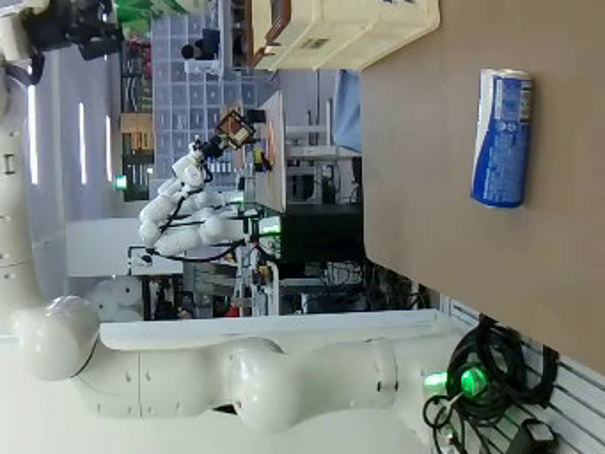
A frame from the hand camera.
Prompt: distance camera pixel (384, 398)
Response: Around 100.0 centimetres

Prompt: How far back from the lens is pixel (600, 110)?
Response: Around 53.5 centimetres

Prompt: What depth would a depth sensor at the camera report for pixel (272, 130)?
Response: Around 320.5 centimetres

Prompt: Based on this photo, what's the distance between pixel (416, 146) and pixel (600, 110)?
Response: Around 45.9 centimetres

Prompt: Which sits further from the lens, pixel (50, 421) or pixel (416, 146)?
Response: Pixel (50, 421)

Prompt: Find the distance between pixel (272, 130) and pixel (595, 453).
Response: Around 267.0 centimetres

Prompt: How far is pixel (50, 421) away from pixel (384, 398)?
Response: Around 127.6 centimetres

